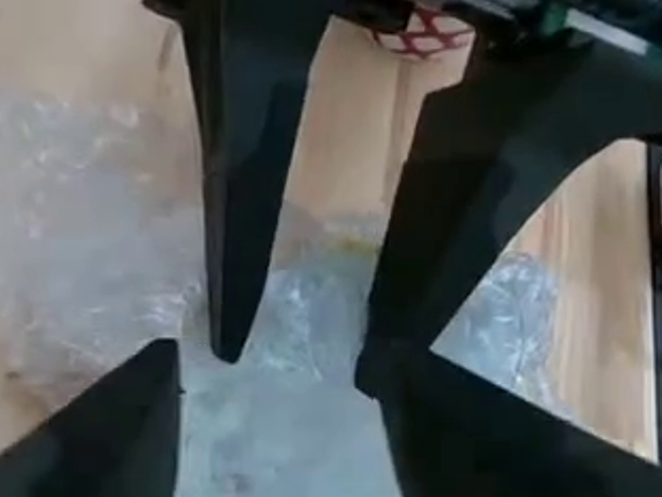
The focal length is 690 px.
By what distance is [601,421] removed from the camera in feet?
1.01

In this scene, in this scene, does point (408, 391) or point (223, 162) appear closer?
point (408, 391)

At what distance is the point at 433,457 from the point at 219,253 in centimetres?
6.0

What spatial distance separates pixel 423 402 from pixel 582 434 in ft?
0.07

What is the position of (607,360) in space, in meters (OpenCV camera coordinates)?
(0.118, 0.049, 0.319)

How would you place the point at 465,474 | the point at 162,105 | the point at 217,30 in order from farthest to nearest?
the point at 162,105
the point at 217,30
the point at 465,474

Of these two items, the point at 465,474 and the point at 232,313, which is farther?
the point at 232,313

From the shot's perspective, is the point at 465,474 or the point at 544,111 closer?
the point at 465,474

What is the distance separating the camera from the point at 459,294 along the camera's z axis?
134mm

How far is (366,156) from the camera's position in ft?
0.98

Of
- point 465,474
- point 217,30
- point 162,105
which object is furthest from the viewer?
point 162,105

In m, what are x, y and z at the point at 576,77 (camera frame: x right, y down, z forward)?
(0.045, -0.032, 0.136)

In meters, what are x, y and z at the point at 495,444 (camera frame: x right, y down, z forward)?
(0.016, 0.020, 0.074)

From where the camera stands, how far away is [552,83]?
0.450ft

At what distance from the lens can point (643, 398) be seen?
1.049 ft

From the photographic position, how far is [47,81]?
24.8cm

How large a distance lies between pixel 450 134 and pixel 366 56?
0.18 meters

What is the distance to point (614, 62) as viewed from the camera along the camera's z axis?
0.14 m

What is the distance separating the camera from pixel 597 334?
32.2cm

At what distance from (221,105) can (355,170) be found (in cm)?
16.9

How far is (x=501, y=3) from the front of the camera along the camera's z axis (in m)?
0.14

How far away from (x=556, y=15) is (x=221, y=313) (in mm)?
90

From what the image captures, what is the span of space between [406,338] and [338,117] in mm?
181
